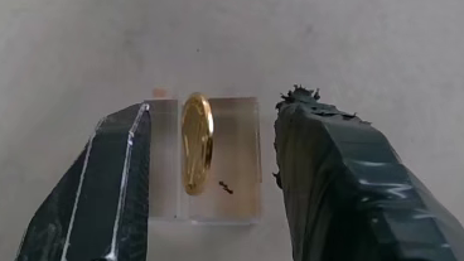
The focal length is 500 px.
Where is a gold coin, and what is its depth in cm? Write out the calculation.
Location: (198, 120)
Opposite edges: (197, 93), (197, 193)
Apparent span = 193 - 93 = 100 px
Actual span ≈ 2.4 cm
Depth = focal length * actual span / apparent span = 500 * 2.4 / 100 = 12.0 cm
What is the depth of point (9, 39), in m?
0.152
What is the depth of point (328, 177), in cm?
7.2
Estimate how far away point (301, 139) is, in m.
0.084
